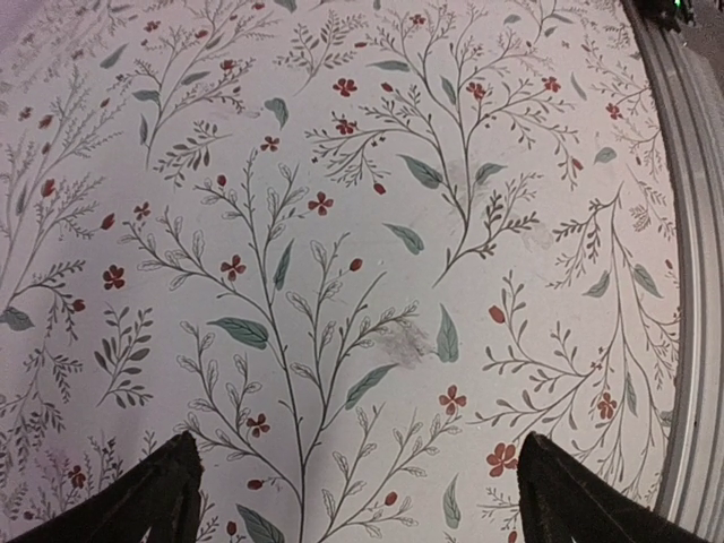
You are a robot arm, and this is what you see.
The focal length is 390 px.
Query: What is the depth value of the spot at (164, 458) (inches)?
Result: 3.0 inches.
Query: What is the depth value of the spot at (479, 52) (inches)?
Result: 10.5 inches.
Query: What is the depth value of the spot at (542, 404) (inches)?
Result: 7.6 inches.
